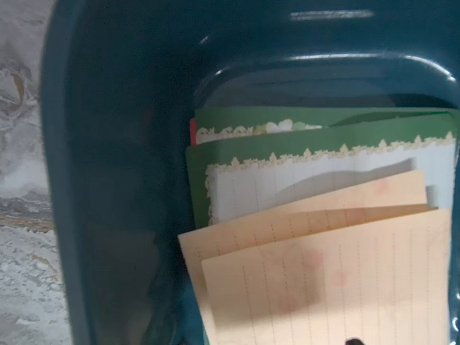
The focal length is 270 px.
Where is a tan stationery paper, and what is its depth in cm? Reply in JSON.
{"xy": [310, 292], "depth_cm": 11.1}
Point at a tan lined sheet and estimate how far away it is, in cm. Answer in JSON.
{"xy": [367, 201], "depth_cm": 10.9}
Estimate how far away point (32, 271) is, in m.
0.126
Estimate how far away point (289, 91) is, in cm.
11.4
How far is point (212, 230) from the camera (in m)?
0.107
